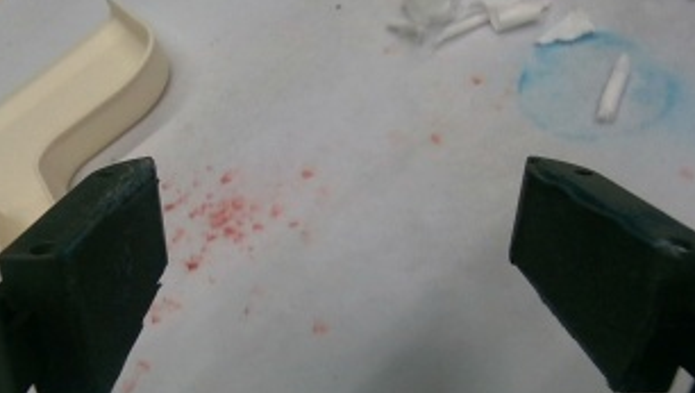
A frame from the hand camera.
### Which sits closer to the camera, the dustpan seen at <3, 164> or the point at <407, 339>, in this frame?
Looks like the point at <407, 339>.

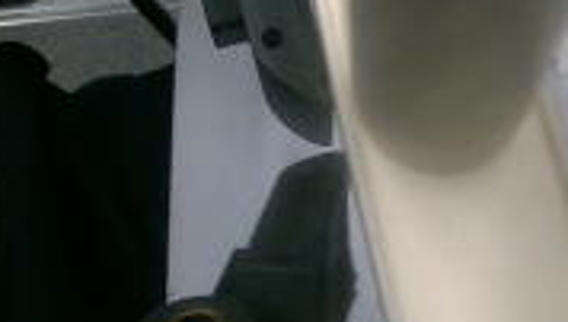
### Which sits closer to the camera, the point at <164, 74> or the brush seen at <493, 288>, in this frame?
Looks like the brush seen at <493, 288>.

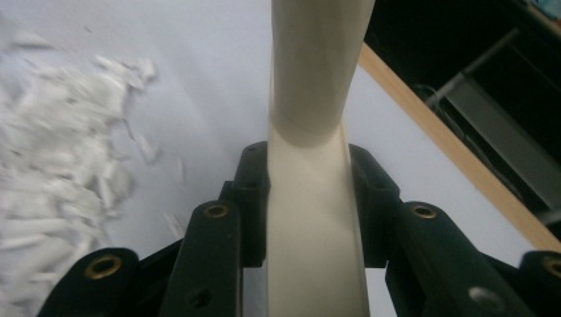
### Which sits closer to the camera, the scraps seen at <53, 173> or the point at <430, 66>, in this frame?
Looks like the scraps seen at <53, 173>.

